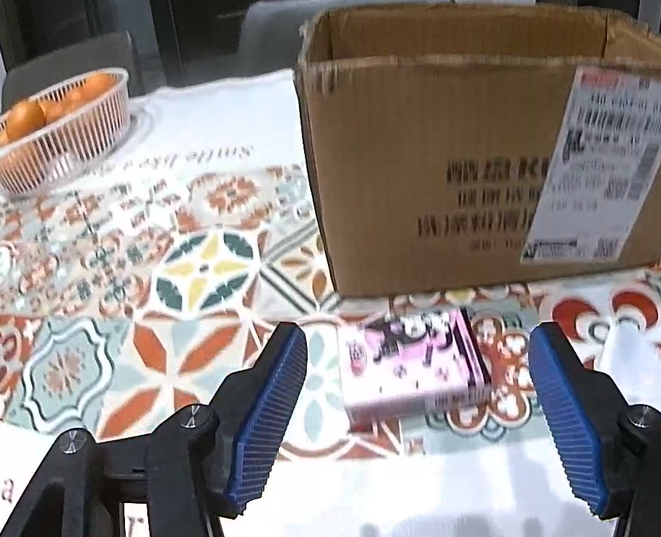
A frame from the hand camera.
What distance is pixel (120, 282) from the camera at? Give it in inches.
12.9 in.
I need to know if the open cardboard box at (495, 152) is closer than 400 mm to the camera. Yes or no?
Yes.
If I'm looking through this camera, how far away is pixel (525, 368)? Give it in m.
0.222 m.
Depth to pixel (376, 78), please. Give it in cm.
17.9 cm.
